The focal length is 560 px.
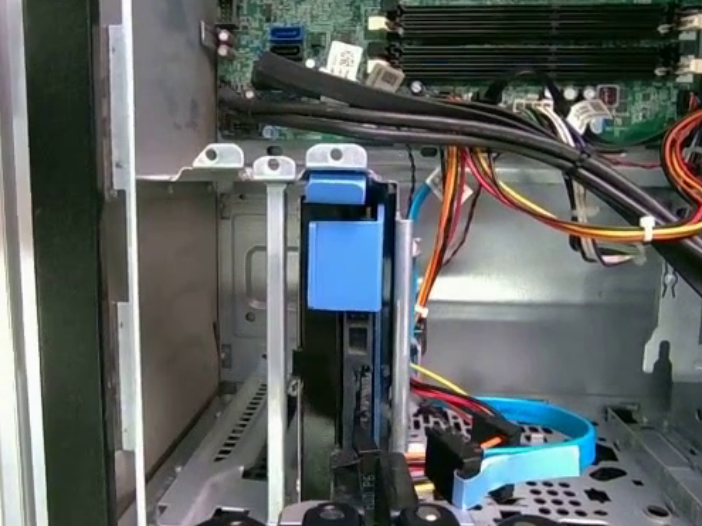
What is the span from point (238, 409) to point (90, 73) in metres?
0.18

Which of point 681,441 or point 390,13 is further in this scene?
point 681,441

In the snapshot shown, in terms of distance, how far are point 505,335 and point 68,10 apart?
266 mm

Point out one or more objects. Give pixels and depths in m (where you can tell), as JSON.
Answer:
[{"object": "blue data cable", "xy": [536, 464]}, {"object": "disk", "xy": [343, 261], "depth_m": 0.163}]

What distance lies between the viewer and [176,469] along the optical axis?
0.723ft

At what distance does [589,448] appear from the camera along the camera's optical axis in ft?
0.52

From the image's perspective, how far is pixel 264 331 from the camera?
0.33 m

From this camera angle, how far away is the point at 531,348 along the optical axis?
324 mm

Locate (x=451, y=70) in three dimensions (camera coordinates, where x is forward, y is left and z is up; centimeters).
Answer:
(28.4, -5.1, 9.9)

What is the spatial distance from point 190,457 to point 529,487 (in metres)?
0.14

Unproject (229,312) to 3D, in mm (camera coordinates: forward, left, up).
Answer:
(326, 71, -29)

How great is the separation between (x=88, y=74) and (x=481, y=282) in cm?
23.5

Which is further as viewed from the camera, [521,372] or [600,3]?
[521,372]

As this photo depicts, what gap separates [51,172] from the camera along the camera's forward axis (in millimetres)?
148

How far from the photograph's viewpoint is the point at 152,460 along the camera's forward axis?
8.34 inches

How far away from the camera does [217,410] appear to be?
0.28 m

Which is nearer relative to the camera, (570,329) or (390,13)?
(390,13)

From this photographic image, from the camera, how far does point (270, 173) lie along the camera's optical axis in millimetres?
160
